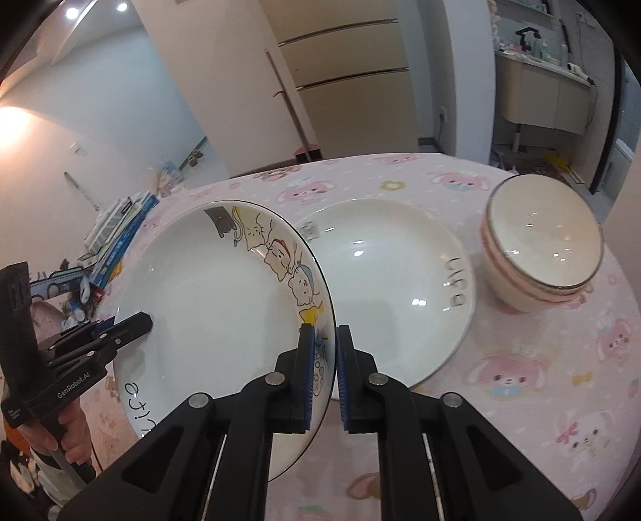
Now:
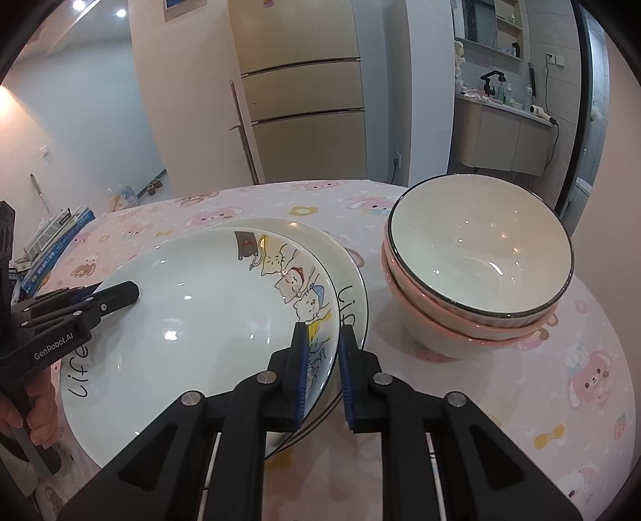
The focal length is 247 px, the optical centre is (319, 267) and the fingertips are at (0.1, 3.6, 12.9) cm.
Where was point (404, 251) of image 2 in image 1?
[497, 235]
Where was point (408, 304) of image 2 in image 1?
[496, 270]
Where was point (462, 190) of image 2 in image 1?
[530, 189]
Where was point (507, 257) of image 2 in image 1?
[558, 239]
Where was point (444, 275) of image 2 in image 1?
[516, 251]
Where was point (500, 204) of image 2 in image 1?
[554, 200]
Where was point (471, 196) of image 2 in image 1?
[535, 192]
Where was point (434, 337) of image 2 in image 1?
[511, 295]
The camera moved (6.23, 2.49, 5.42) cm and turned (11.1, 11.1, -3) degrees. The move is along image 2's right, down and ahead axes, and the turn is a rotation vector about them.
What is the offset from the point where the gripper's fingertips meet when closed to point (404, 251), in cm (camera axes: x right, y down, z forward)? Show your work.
Match in image 1: (497, 235)
Lens distortion: too large to triangulate
Depth by eye: about 13.2 cm
Right of the camera: about 4.8 cm
Down from the camera: about -0.9 cm
From the fingertips = (right, down, depth) - fingertips = (4.8, -0.9, 13.2) - (0.1, 3.6, 12.9) = (4.7, -4.5, 0.3) cm
Is that point where the fingertips would close? no
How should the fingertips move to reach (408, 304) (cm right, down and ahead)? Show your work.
Match in image 1: (496, 270)
Lens distortion: too large to triangulate
Depth by eye: about 11.7 cm
Right of the camera: about 4.5 cm
Down from the camera: about 1.8 cm
From the fingertips = (right, down, depth) - fingertips = (4.5, 1.8, 11.7) - (0.1, 3.6, 12.9) = (4.4, -1.8, -1.2) cm
Is that point where the fingertips would close? no
